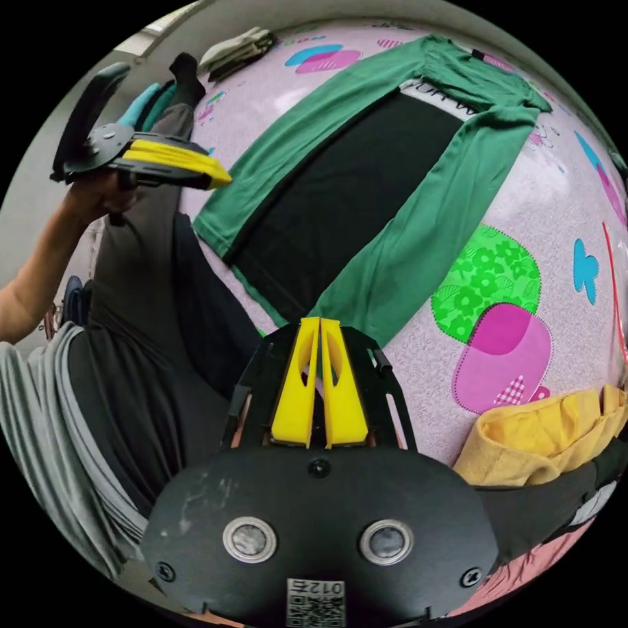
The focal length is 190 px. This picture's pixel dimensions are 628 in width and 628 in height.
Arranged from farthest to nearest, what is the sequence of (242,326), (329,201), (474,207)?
(242,326) > (329,201) > (474,207)

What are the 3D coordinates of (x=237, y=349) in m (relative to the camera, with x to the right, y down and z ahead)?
(-0.105, 0.048, 0.246)

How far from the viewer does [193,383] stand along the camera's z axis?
23.5 centimetres

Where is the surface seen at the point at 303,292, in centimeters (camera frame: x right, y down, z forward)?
(-1.3, -2.7, 23.1)

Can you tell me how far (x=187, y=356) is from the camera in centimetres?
25.9

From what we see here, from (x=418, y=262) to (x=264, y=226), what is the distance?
20.2cm

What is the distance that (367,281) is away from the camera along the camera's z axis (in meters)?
0.194

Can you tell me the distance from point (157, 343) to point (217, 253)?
0.171 m

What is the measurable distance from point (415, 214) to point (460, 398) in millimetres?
213

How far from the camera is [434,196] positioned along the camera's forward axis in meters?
0.155

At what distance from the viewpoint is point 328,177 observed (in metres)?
0.208

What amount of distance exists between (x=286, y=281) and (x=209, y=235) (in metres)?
0.174

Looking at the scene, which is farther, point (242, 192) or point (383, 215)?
point (242, 192)

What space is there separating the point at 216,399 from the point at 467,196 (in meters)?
0.397

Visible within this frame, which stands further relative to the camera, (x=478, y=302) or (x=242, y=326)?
(x=242, y=326)

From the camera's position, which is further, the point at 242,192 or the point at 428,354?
the point at 242,192

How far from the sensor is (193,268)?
273 mm

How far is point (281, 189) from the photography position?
0.230 meters

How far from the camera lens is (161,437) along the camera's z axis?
16.2cm

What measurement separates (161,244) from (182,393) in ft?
0.851

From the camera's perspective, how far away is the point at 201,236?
11.52 inches

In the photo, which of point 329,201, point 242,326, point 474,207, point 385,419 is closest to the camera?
point 385,419

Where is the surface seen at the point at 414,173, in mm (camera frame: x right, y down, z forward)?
(115, -162, 168)
